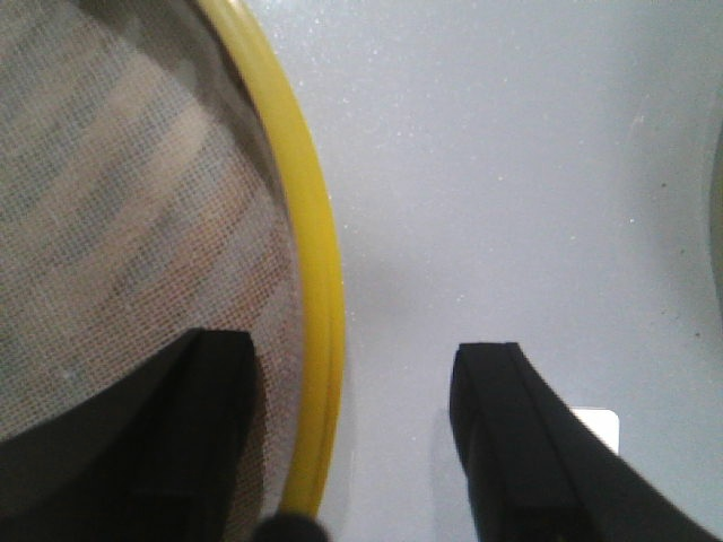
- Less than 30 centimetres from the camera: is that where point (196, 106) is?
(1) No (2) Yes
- 2
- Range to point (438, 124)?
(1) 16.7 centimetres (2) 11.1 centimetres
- 1
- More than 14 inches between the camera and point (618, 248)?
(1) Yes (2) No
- 2
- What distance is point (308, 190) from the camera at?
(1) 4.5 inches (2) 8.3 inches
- 1
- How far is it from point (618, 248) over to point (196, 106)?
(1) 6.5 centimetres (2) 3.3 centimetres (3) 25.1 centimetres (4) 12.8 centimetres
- 4
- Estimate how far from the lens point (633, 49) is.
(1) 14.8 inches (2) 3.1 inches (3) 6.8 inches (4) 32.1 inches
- 3
